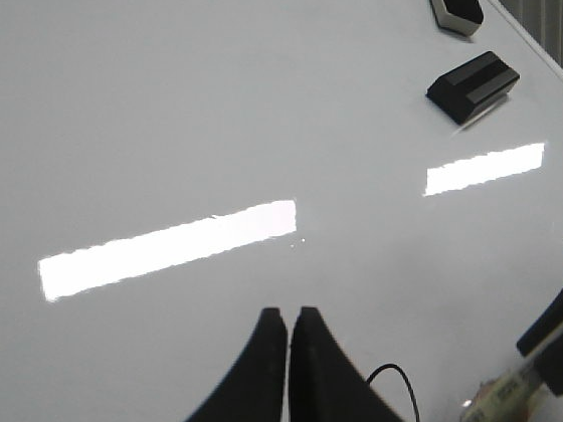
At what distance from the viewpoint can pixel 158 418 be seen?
10.27 inches

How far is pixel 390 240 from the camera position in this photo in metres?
0.386

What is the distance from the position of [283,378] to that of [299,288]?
0.816 feet

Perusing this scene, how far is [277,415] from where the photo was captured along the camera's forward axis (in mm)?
75

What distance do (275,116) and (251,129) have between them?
3.1 centimetres

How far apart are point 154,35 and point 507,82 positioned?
37.7cm

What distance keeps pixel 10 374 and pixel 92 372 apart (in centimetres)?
3.8

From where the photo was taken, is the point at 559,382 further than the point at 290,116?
No

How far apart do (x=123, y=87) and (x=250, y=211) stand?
13.9 cm

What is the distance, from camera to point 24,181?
0.309 meters

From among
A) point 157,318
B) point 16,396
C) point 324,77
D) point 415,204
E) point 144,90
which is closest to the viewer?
point 16,396

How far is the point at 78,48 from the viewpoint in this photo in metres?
0.390

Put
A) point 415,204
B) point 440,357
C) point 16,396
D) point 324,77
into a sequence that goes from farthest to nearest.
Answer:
point 324,77 > point 415,204 > point 440,357 > point 16,396

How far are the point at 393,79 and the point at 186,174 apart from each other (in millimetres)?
271

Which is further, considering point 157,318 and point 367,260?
point 367,260

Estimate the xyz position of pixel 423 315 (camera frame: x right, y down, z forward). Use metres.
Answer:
(0.102, 0.075, 0.355)

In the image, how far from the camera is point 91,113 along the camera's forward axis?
357 mm

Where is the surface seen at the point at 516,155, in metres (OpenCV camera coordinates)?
(0.243, -0.058, 0.512)

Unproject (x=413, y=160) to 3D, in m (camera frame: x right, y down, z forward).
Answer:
(0.121, -0.047, 0.452)

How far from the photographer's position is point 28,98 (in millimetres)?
345

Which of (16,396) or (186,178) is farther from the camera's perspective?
(186,178)

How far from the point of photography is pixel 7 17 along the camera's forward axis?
0.383 meters

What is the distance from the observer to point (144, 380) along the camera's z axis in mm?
268
